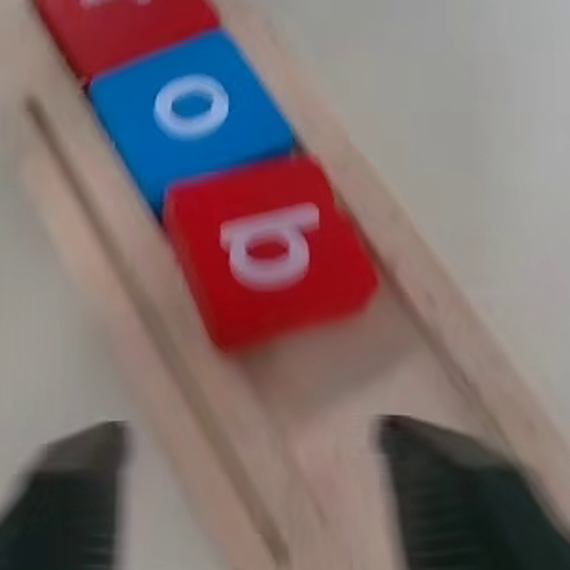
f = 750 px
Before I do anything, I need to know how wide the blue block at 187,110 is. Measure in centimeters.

About 3.1 centimeters

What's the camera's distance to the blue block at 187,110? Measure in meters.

About 0.145 meters

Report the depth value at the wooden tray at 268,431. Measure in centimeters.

About 12.9 centimeters

